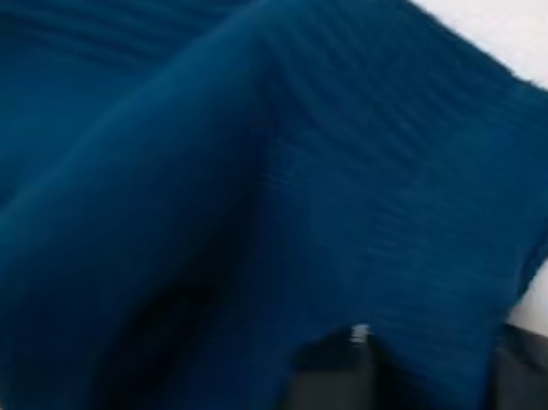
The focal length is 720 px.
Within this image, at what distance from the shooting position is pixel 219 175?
0.11m

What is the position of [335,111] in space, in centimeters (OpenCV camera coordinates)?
(1.0, -1.4, 11.4)

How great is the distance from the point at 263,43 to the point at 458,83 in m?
0.03

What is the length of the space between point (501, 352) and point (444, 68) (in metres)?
0.05

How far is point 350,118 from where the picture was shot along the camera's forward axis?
0.372ft

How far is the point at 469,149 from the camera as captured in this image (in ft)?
0.37

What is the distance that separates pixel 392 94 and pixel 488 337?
0.04m

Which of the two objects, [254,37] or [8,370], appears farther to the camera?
[254,37]

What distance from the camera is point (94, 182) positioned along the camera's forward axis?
0.10 metres

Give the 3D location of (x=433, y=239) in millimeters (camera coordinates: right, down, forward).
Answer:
(23, 5, 104)

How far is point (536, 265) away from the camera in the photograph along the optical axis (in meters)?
0.10

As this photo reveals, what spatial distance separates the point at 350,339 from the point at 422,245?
2.1 centimetres

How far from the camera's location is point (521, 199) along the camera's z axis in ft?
0.34

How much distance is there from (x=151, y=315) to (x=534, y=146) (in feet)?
0.21

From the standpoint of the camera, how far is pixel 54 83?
0.15 metres

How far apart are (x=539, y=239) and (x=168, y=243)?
0.174 ft

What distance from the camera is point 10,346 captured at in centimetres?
9.0

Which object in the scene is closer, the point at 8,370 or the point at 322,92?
the point at 8,370

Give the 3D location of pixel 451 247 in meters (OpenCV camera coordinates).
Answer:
(0.026, 0.006, 0.103)

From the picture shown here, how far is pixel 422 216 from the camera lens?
0.11 meters
